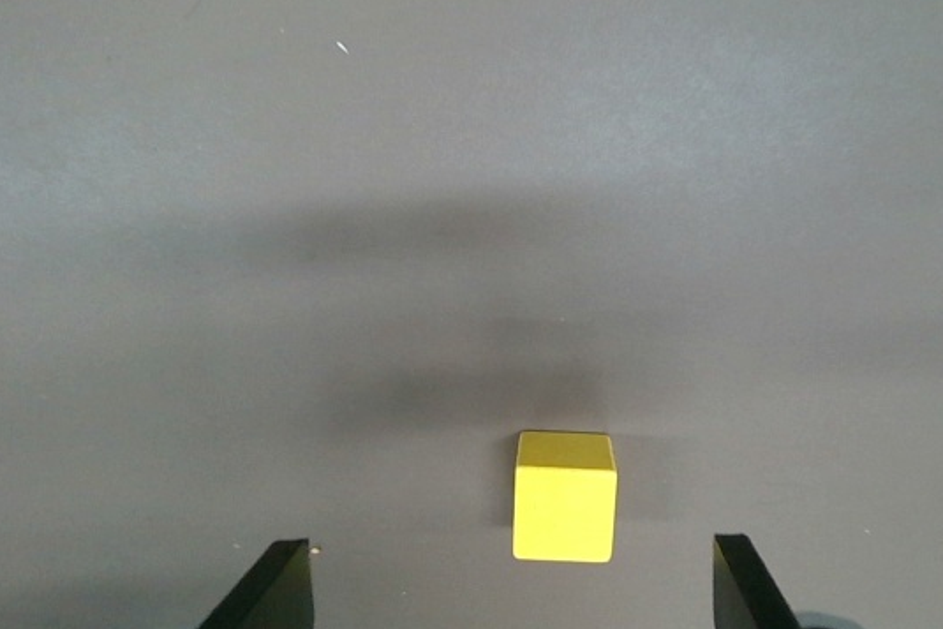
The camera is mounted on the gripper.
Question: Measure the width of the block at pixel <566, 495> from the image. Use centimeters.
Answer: 4.9 cm.

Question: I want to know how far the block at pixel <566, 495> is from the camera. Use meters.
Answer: 0.324 m.

